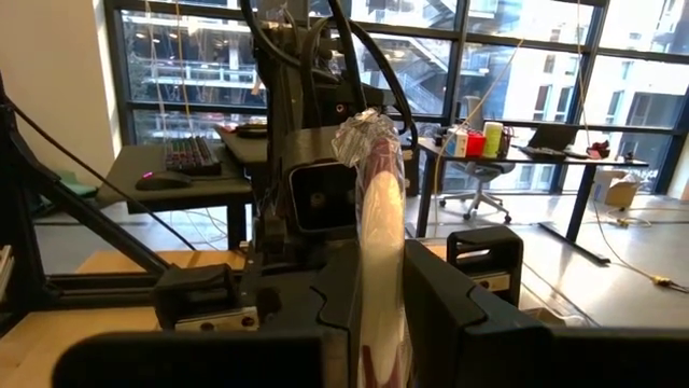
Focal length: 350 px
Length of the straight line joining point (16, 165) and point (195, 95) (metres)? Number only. 2.99
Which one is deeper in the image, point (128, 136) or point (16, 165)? point (128, 136)
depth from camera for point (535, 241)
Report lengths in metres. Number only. 3.24
